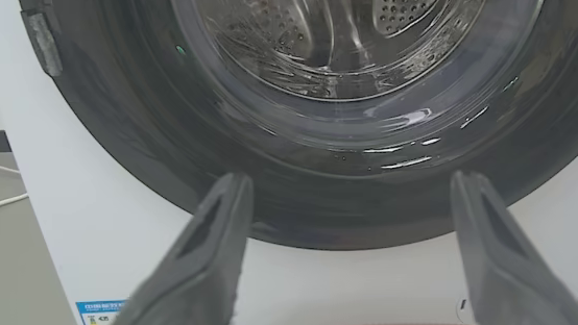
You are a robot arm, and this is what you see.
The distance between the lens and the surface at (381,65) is 49 cm.
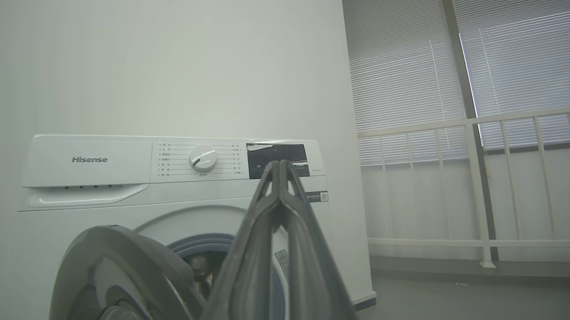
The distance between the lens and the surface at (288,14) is 115 cm.
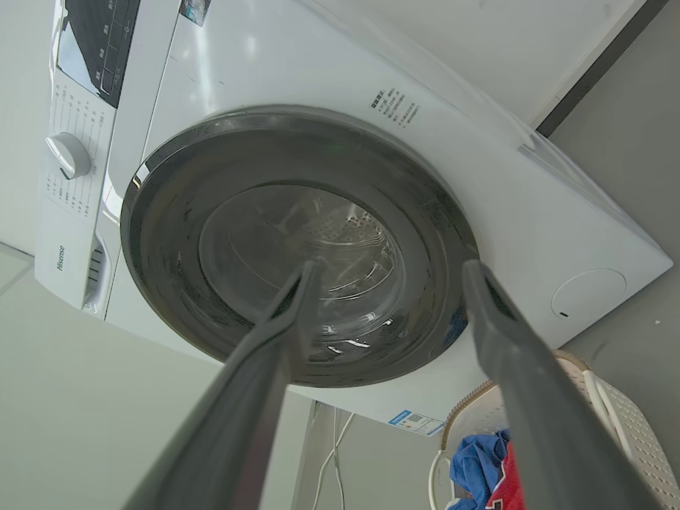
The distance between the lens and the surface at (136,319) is 67 cm.
